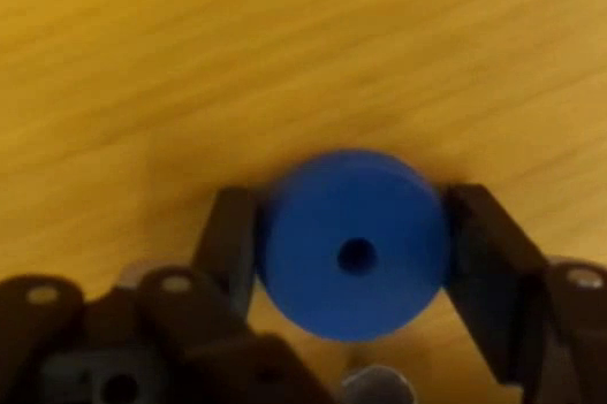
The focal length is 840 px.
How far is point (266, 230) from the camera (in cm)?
16.0
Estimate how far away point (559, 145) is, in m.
0.171
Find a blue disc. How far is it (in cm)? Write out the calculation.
Pixel: (338, 208)
Edges: (353, 150), (353, 342)
Span in pixels = 342 - 150 = 192 px
Actual span: about 3.7 cm
Depth = focal length * actual span / span in pixels = 840 * 3.7 / 192 = 16.2 cm
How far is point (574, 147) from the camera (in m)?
0.171
